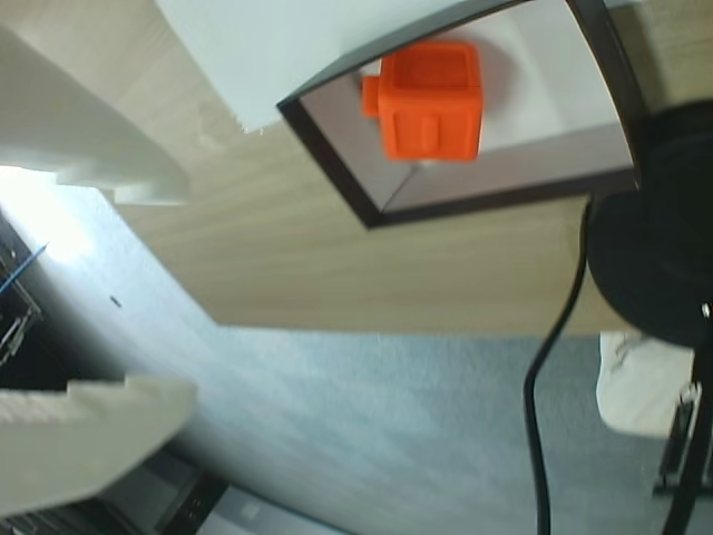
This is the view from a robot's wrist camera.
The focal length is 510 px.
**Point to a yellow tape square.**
This photo doesn't show any yellow tape square.

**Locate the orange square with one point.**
431,100

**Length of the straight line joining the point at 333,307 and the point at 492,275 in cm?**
18.6 centimeters

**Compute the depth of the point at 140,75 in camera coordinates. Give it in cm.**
37.8 centimeters

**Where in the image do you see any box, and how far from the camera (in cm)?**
334,151, 25.9 centimeters

